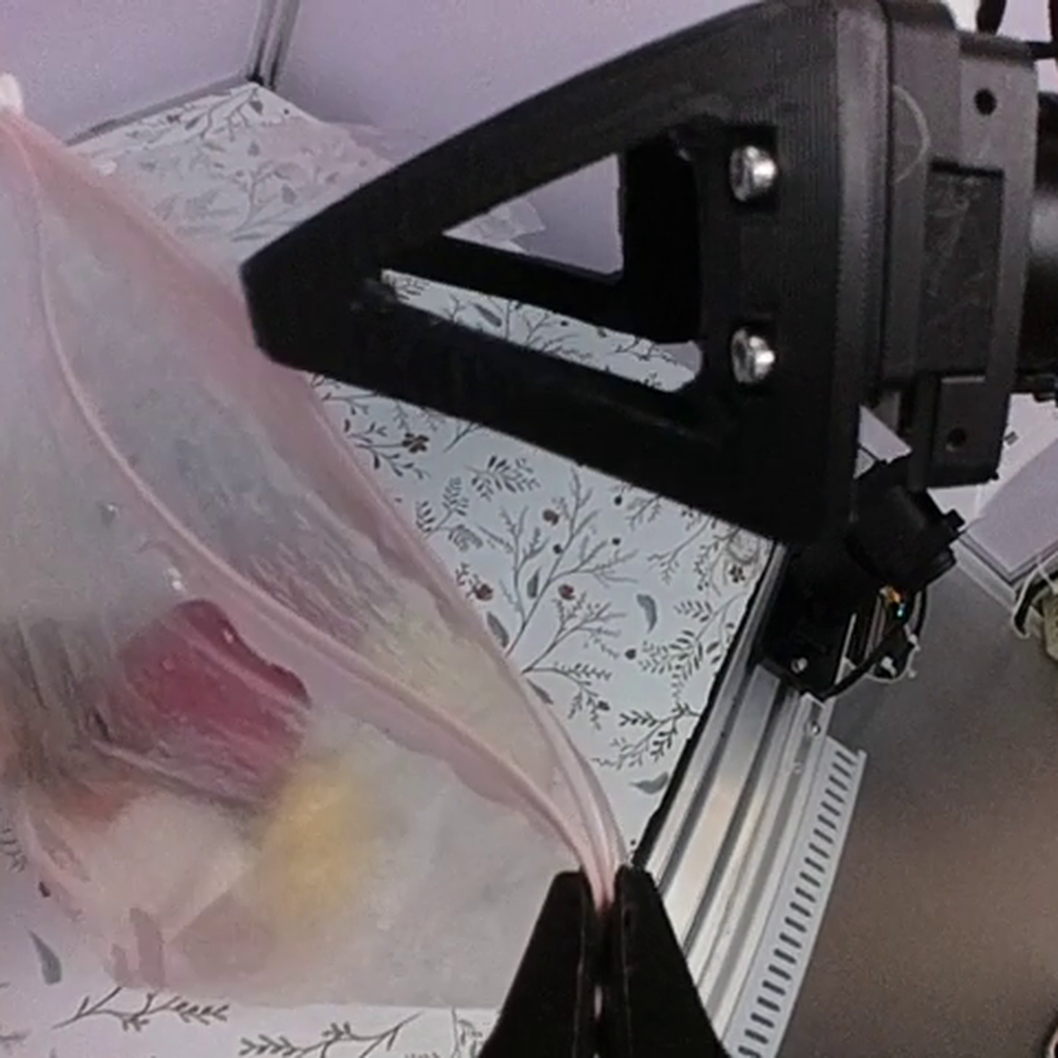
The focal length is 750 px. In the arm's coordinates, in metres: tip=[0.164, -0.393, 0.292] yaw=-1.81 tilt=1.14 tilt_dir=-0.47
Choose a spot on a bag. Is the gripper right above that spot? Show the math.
Bag: pixel (265, 754)
Going straight down, the gripper lands at: (339, 956)
Error right in the image ≈ -0.048 m
Error up in the image ≈ 0.085 m
Image right, in the arm's axes = (cos(yaw), sin(yaw)) = (cos(-1.81), sin(-1.81)) = (-0.237, -0.972)
Image up, in the arm's axes = (-sin(yaw), cos(yaw)) = (0.972, -0.237)
Move = error right × image right + error up × image up = -0.048 × (-0.237, -0.972) + 0.085 × (0.972, -0.237) = (0.094, 0.027) m
New position = tip + move = (0.164, -0.393) + (0.094, 0.027) = (0.258, -0.366) m
Distance to move = √(0.094² + 0.027²) = 0.098 m
Lined up (within 0.02 m)? 0.098 ≥ 0.02, so no
